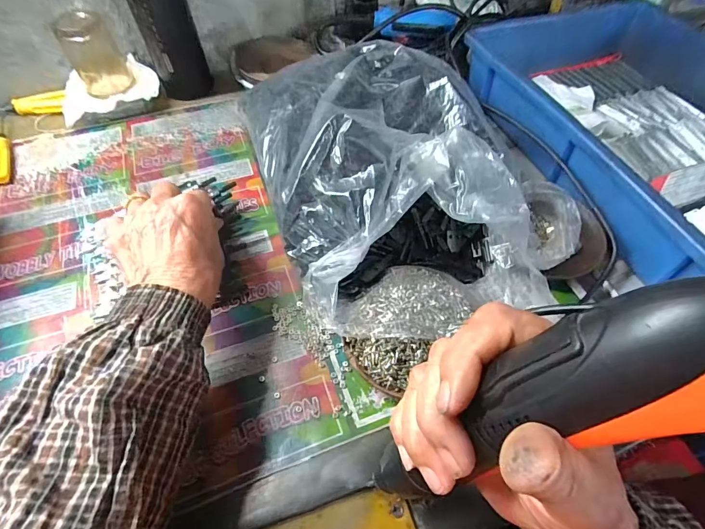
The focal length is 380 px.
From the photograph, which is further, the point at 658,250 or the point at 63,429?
the point at 658,250

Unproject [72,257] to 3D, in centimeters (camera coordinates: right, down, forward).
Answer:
(-27.1, -0.6, 36.6)

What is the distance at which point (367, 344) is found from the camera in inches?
11.58

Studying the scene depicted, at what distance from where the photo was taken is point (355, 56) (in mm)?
370

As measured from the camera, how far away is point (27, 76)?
47.7cm

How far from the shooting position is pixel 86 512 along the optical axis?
162 mm

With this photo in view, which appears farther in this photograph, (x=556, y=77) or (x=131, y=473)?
(x=556, y=77)

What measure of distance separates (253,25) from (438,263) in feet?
1.451

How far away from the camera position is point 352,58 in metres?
0.367

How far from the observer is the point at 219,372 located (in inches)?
11.83

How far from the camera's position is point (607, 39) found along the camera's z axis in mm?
567

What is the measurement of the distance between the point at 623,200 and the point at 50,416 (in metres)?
0.447

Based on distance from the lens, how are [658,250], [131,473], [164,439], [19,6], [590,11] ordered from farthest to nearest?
[590,11], [19,6], [658,250], [164,439], [131,473]

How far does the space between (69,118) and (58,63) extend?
8.2cm

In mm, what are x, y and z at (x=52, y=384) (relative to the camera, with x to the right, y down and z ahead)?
(-155, 62, 195)

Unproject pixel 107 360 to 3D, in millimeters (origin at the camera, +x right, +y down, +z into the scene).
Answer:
(-132, 51, 203)

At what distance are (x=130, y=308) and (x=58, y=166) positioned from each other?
324 millimetres

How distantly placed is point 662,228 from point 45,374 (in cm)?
43.9

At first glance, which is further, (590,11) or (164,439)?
(590,11)

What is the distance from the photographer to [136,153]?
0.454 m

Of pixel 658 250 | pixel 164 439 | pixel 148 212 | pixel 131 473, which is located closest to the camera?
pixel 131 473

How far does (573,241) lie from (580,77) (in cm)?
35.5

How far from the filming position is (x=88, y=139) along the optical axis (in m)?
0.468
